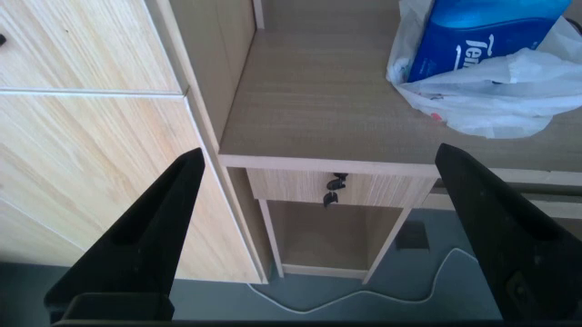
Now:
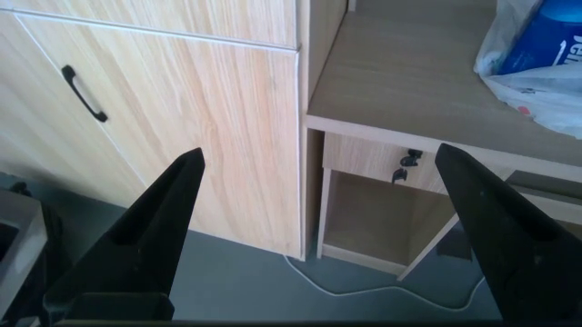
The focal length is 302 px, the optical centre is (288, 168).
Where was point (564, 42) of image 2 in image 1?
[459, 47]
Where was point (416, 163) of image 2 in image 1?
[343, 185]
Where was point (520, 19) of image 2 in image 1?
[421, 24]
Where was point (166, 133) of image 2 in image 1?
[75, 190]
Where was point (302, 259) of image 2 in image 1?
[264, 282]
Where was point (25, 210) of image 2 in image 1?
out of view
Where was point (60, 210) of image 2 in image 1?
out of view
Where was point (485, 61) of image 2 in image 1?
[395, 68]
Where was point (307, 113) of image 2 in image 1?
[219, 152]
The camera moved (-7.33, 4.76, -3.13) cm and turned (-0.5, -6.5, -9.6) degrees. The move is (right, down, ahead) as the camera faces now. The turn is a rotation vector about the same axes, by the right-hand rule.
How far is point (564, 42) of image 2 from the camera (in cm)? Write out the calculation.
In image 1: (459, 47)
Lens distortion: small
With the camera's turn undone = (459, 47) rotated by (0.5, 6.5, 9.6) degrees = (528, 70)
Parallax in x = 528 − 564 = -36 px
Pixels from centre = 528 − 288 = 240 px
Depth = (focal length × move right − pixels from centre × move ahead) / parallax = (302 × (-7.33) − 240 × (-3.13)) / (-36) = (-2213.66 − (-751.2)) / (-36) = -1462.46 / (-36) = 40.6 cm
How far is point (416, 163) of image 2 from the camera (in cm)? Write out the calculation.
In image 1: (343, 185)
Lens distortion: small
With the camera's turn undone = (343, 185) rotated by (0.5, 6.5, 9.6) degrees = (376, 195)
Parallax in x = 376 − 416 = -40 px
Pixels from centre = 376 − 288 = 88 px
Depth = (focal length × move right − pixels from centre × move ahead) / parallax = (302 × (-7.33) − 88 × (-3.13)) / (-40) = (-2213.66 − (-275.44)) / (-40) = -1938.22 / (-40) = 48.5 cm
